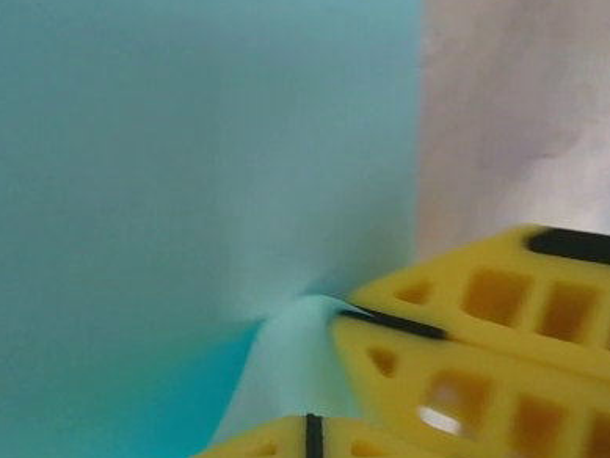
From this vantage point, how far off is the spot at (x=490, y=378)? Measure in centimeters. It's about 9.7 cm away.
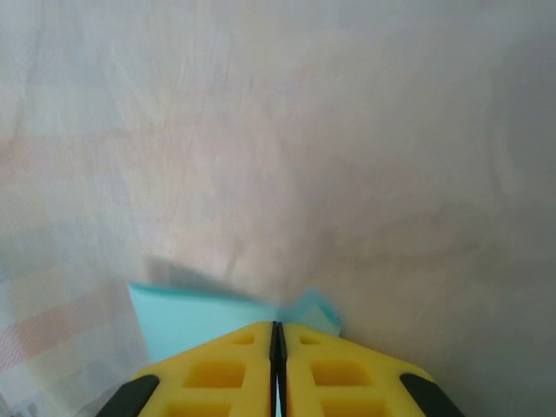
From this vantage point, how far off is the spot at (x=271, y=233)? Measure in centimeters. It's about 8.8 cm away.
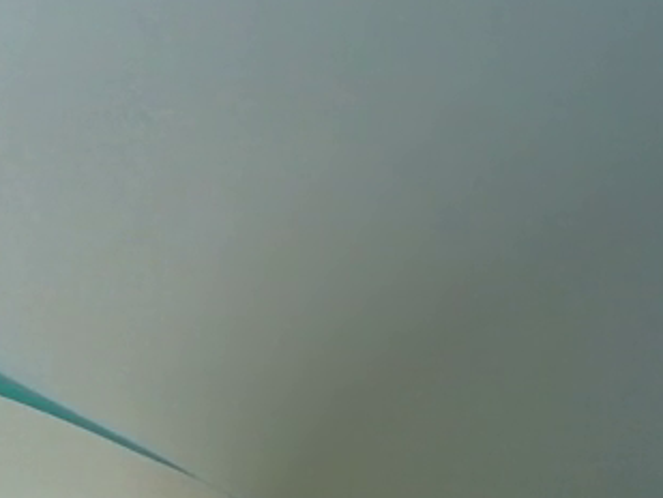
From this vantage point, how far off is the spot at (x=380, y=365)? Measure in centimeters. It's about 7.4 cm away.
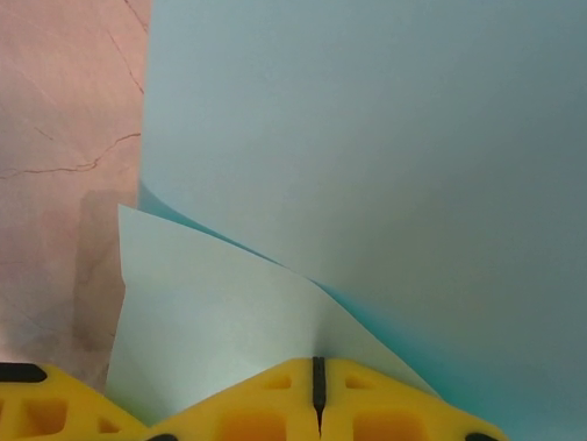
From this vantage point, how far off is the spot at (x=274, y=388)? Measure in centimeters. It's about 7.9 cm away.
